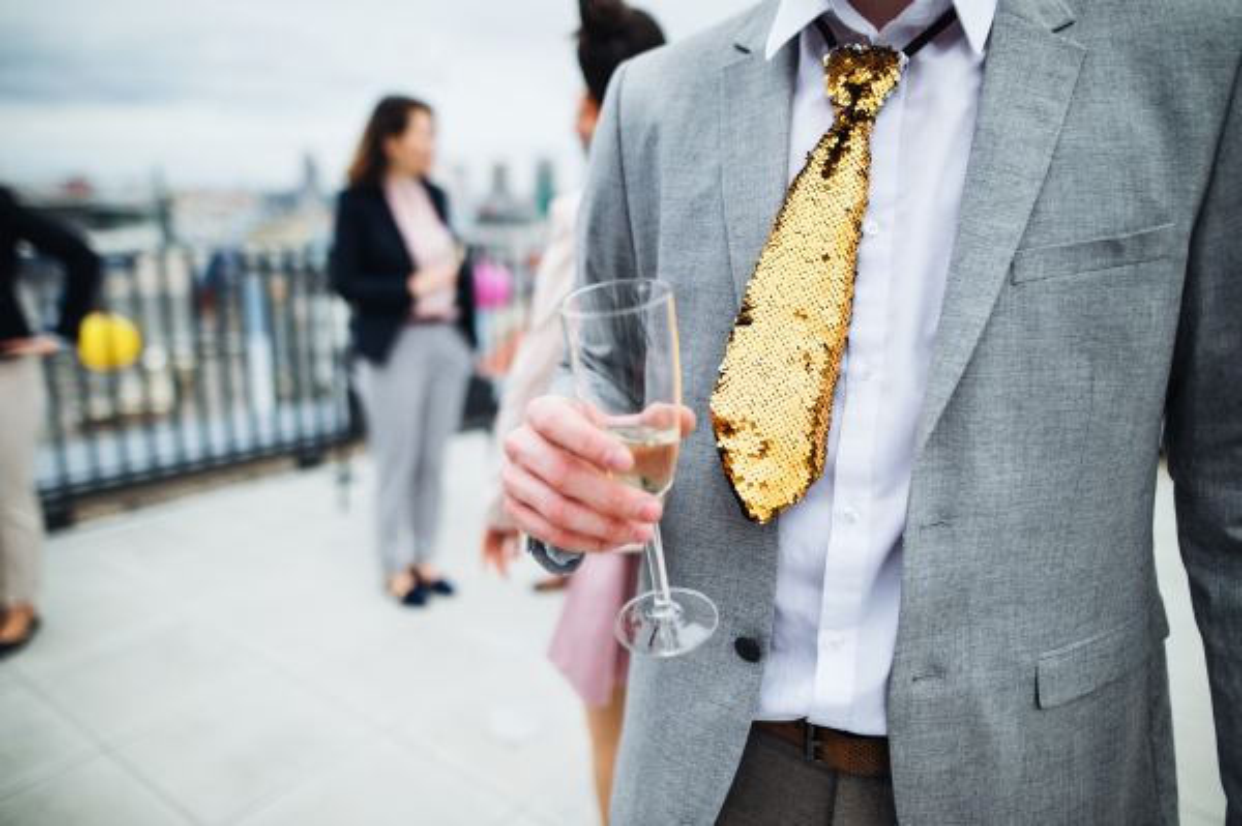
Input: Guess how far the gold sequin tie at (800, 303) is from the lens.
Output: Around 60.2 centimetres
Input: The tie knot at (862, 79) is it farther from camera than the champagne flute at (640, 423)?
Output: Yes
Input: Is pixel (634, 224) nearer the camera than pixel (800, 381) is?
Output: No
Input: Estimate the true distance between pixel (800, 381) and the gold sequin tie at (800, 303).
Output: Around 5.8 centimetres
